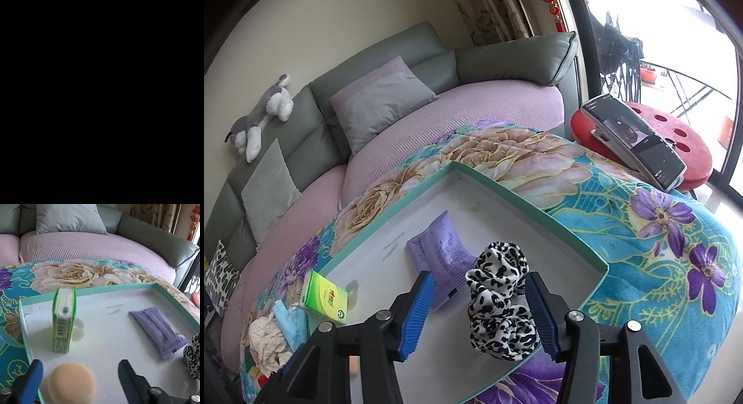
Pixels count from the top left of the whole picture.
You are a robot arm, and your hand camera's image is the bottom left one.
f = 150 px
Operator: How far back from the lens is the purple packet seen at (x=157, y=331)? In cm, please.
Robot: approx. 21.8 cm
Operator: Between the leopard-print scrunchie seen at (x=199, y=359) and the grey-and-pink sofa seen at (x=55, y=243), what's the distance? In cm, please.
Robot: approx. 58.3 cm
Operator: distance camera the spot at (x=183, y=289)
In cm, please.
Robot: approx. 113.6 cm
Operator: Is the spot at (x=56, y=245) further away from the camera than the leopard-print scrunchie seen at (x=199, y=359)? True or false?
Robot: true
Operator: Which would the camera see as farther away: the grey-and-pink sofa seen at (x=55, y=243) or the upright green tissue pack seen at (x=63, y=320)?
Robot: the grey-and-pink sofa
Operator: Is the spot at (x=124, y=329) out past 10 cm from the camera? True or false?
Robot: true
